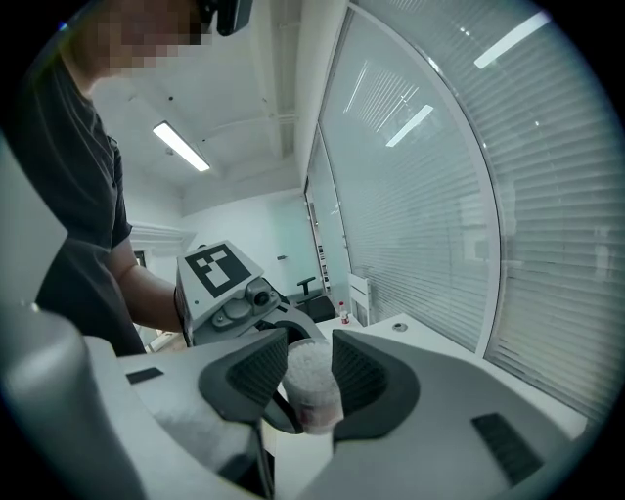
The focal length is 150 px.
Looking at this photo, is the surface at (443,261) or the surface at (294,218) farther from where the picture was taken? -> the surface at (294,218)
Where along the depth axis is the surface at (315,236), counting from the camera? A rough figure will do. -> 3.3 metres
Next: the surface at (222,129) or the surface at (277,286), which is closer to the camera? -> the surface at (222,129)
